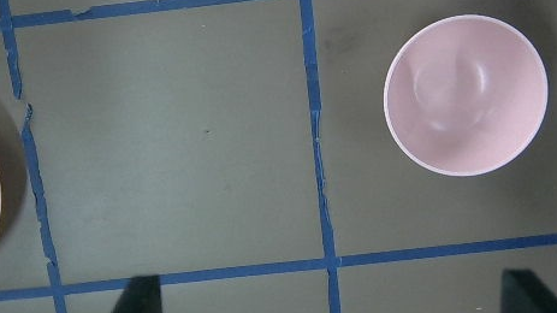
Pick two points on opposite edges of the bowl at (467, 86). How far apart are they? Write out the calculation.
Physical size ≈ 11.9 cm
Edges: (465, 15), (465, 175)
Size in the image = 175 - 15 = 160 px
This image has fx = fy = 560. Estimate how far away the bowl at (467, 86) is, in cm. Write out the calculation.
Depth = focal length * physical size / size in the image = 560 * 11.9 / 160 = 41.6 cm
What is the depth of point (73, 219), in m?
0.479
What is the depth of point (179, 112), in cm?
46.1
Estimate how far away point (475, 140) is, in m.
0.444
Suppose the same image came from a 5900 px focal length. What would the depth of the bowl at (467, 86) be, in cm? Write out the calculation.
Depth = focal length * physical size / size in the image = 5900 * 11.9 / 160 = 438.8 cm
